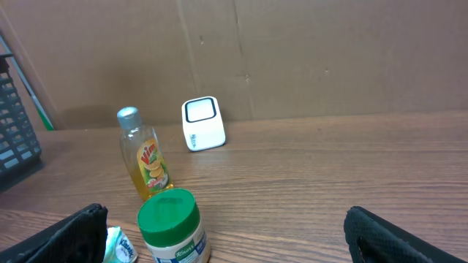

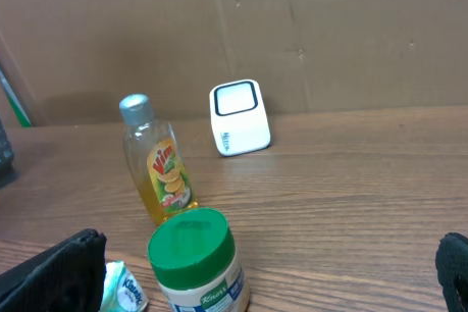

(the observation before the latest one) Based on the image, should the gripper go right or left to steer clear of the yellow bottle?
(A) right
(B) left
(A) right
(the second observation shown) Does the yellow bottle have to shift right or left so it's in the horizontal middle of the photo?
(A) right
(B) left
(A) right
